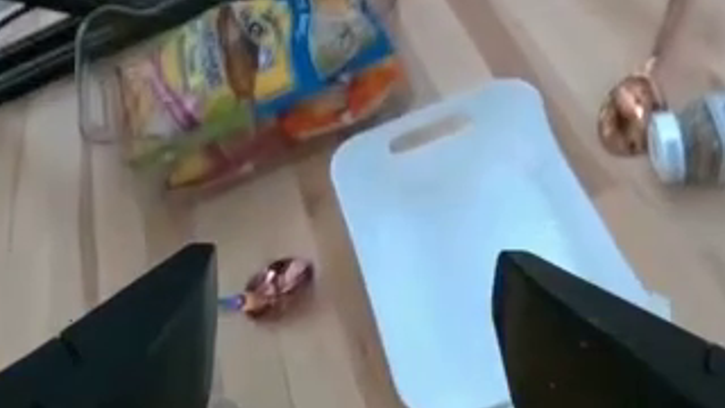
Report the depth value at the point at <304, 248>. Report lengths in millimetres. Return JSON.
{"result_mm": 546}
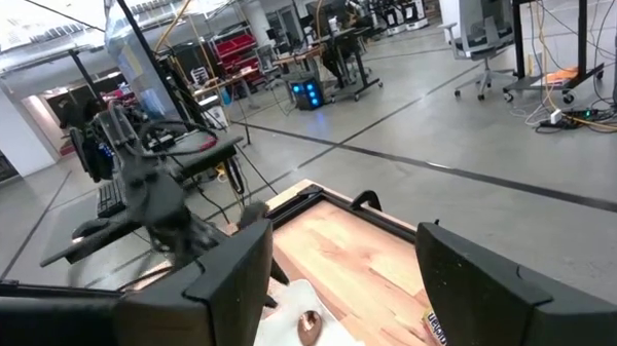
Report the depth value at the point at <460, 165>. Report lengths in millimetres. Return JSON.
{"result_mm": 2546}
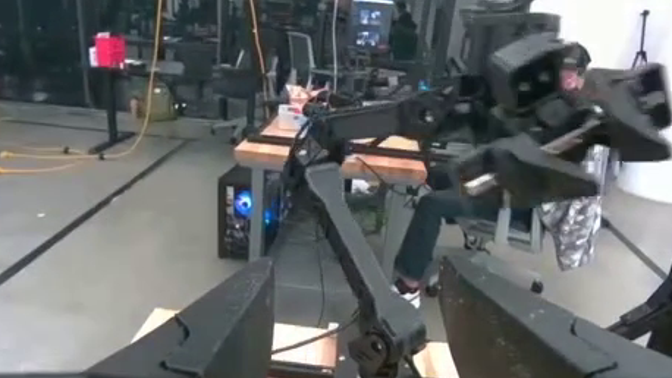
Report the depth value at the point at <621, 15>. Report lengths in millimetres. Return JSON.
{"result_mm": 3388}
